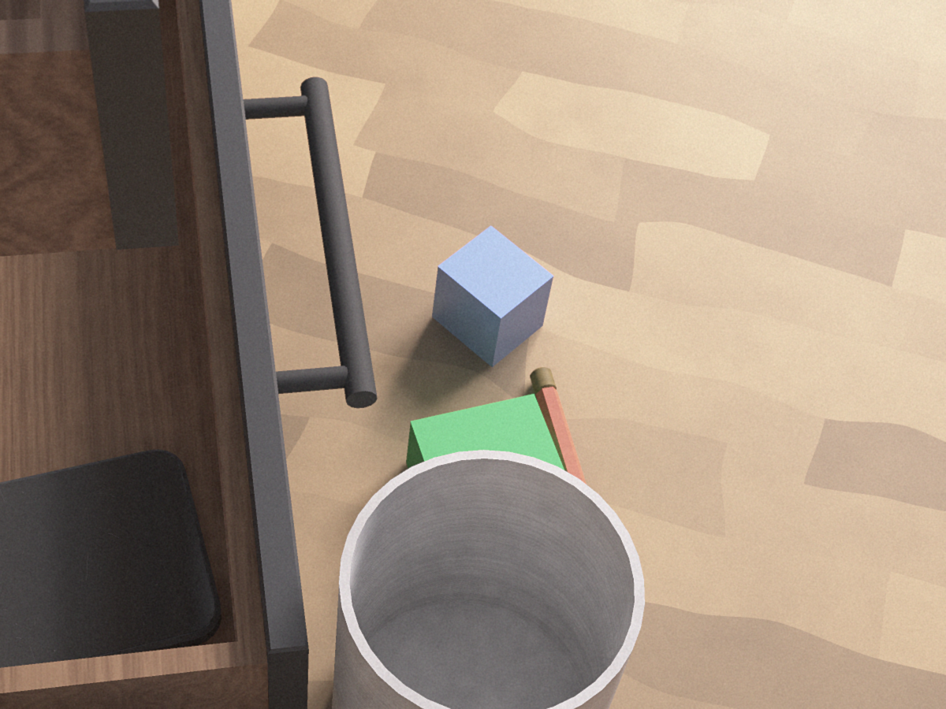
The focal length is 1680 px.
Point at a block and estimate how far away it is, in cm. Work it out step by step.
Pixel: (491, 295)
Edges: (455, 337), (526, 253)
Apparent span = √((526 − 455)² + (337 − 253)²) = 110 px
Real span ≈ 4.3 cm
Depth = focal length × real span ÷ apparent span = 1680 × 4.3 ÷ 110 = 65.7 cm
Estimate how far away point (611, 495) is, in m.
0.625
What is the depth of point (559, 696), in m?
0.573
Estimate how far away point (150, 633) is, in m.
0.546
